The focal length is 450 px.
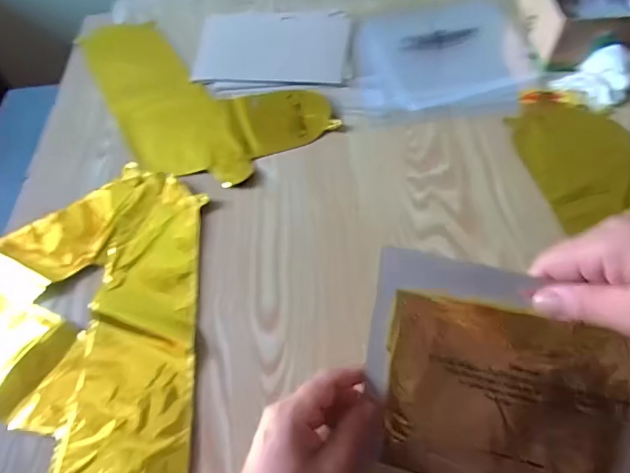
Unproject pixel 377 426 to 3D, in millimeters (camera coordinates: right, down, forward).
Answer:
(45, 137, 321)

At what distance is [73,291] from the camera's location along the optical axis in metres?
0.455

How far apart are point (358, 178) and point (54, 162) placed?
1.262 feet

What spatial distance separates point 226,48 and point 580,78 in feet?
1.599

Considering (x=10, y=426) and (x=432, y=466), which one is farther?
(x=10, y=426)

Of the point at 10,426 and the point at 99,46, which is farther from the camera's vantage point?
the point at 99,46

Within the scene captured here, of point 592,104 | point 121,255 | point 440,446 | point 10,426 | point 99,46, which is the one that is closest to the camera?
point 440,446

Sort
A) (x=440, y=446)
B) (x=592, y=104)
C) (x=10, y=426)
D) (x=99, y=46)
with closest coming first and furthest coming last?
1. (x=440, y=446)
2. (x=10, y=426)
3. (x=592, y=104)
4. (x=99, y=46)

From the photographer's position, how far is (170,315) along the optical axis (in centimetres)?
42.3

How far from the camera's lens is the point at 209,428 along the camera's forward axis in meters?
0.366

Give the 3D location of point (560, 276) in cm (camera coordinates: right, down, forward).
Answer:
(13.3, 2.1, 24.2)

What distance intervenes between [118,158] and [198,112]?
123 mm

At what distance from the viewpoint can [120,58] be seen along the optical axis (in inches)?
24.75

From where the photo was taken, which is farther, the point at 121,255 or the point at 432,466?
the point at 121,255

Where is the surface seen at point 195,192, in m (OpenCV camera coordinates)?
(-0.139, -0.051, 0.519)

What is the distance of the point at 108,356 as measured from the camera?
0.408 metres

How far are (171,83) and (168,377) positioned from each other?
1.391 feet

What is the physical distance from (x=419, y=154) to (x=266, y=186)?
0.185 metres

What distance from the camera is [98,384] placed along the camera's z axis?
15.48 inches

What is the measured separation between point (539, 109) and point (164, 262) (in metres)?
0.483

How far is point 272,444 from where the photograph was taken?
0.916 ft

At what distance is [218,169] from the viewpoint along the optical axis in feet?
1.773

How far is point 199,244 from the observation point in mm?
481
